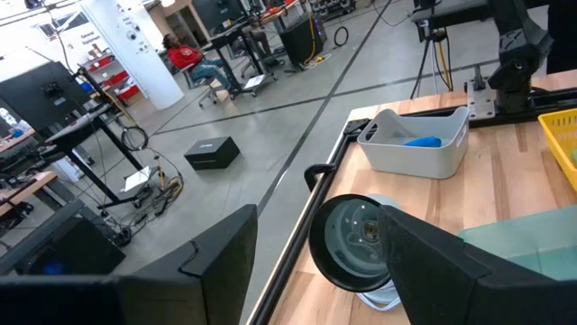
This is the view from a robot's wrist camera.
At what distance from the camera does the surface at (79, 97) appear?
=> Maybe 8.3 ft.
How far away does the surface at (22, 138) sit from the point where this was shot?
=> About 9.5 ft.
Which is nearer in depth, the surface at (342, 38) or the surface at (239, 58)?
=> The surface at (342, 38) is nearer the lens.
I'd like to know the distance between the surface at (232, 55) and the surface at (103, 52).
=> 7.0 ft
Does the surface at (143, 71) fall at a range of less than 29 ft from the camera? Reply YES or NO.
=> YES
